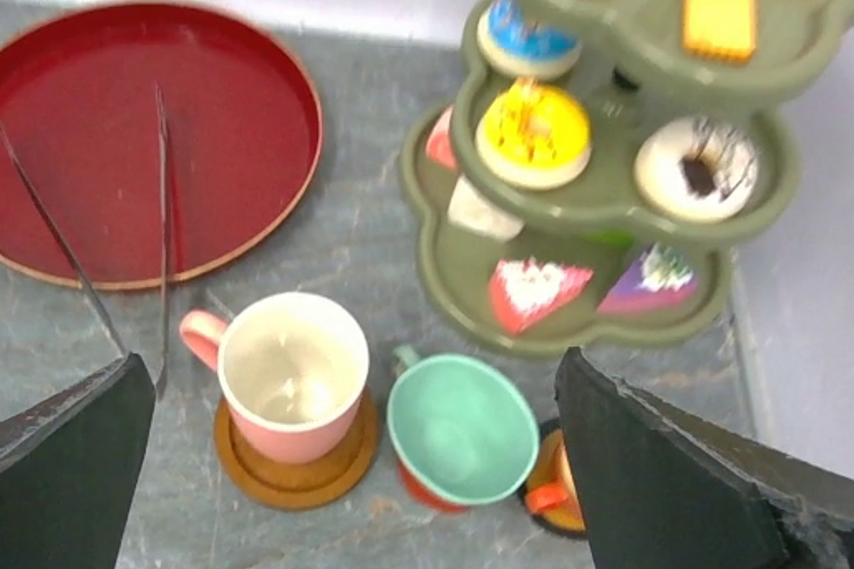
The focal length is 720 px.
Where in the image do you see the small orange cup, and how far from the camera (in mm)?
546,493, 427mm
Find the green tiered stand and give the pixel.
770,193
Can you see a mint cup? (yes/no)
yes
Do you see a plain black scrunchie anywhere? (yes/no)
no
